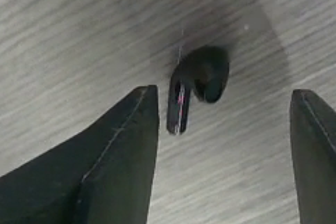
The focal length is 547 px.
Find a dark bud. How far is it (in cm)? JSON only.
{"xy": [197, 77], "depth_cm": 15.1}
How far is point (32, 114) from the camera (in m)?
0.161
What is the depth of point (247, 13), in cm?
14.9
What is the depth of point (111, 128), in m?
0.109
